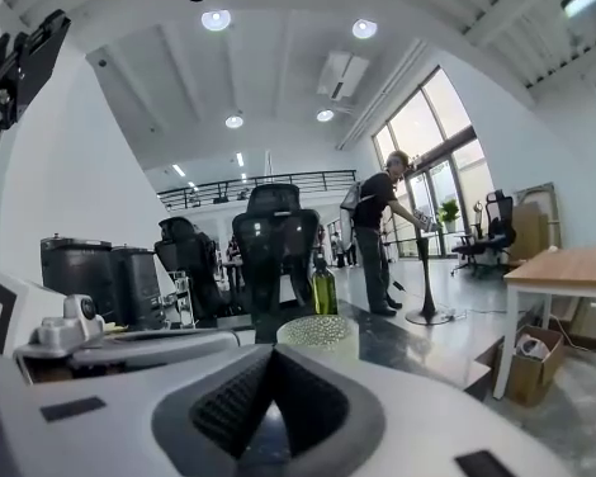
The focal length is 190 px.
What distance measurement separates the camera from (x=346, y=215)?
181.3 cm

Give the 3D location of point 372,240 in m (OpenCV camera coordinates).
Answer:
(0.692, 0.014, 1.762)

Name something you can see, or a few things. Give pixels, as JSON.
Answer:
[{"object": "cup", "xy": [321, 331]}]

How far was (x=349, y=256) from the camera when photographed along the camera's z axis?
18.590 ft

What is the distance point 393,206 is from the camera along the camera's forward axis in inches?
67.49

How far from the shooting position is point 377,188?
68.24 inches

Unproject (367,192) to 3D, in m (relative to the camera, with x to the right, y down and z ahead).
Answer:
(0.654, -0.435, 1.774)

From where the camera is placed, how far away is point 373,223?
5.773 feet

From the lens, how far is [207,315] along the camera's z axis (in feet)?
4.004

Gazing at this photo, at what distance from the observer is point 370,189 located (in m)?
1.761

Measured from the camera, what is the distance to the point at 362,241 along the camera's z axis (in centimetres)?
178.4

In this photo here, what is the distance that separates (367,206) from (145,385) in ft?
6.108
